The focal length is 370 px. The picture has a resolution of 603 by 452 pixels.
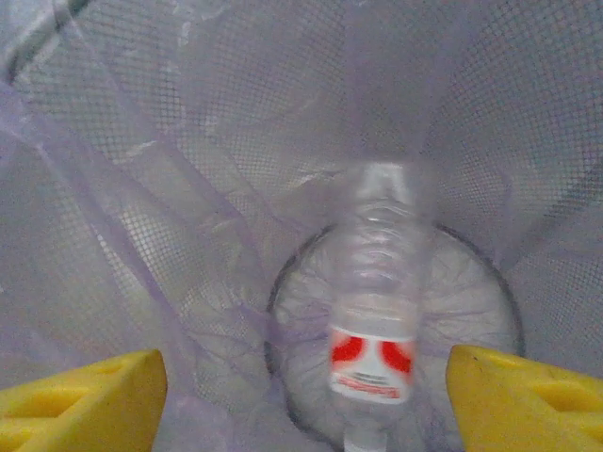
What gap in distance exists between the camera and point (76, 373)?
76 mm

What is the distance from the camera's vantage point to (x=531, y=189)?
0.199 metres

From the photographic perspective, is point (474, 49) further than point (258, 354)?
No

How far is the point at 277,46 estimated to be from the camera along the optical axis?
162 mm

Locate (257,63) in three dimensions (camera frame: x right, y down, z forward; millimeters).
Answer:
(-21, -75, 168)

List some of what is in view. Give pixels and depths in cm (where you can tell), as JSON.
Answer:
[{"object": "bin wall", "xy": [471, 123], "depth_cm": 18.7}, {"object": "red label", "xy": [370, 367]}]

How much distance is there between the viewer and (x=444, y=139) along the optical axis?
0.207 meters

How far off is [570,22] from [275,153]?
0.149 metres

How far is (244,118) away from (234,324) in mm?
161

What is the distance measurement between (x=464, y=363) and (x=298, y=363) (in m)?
0.271

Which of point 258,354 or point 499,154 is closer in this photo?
point 499,154

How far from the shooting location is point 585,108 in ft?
0.464

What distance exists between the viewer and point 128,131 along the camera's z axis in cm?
15.5

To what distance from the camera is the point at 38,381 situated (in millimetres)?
73

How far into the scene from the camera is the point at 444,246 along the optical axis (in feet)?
1.108

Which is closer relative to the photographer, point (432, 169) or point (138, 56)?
point (138, 56)

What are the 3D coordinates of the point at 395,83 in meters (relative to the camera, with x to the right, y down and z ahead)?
(0.045, -0.070, 0.179)

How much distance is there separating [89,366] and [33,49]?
104mm
